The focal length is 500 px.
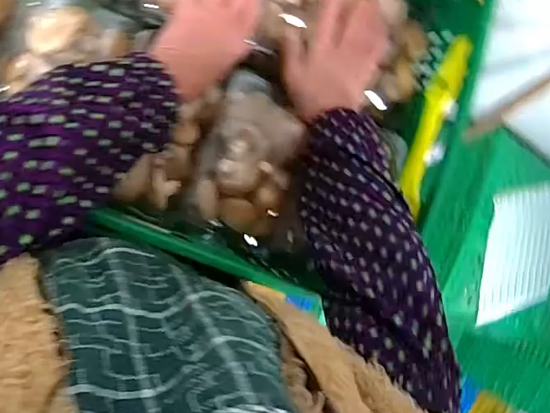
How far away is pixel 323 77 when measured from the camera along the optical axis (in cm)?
51.3

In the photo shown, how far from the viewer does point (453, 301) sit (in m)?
0.975

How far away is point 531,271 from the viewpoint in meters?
1.705

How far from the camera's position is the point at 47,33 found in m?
0.418

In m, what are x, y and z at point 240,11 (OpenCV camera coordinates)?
(-0.028, -0.181, 0.446)

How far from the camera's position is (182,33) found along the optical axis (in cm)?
41.4

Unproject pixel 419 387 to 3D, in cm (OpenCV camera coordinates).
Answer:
(10.4, 12.4, 32.0)

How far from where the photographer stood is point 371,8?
529 mm

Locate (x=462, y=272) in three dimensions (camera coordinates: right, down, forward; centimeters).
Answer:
(39.0, 14.6, 97.9)

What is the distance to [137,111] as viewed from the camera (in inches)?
14.45

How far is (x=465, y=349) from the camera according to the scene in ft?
5.022

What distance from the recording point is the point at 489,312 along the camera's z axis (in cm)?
171.8
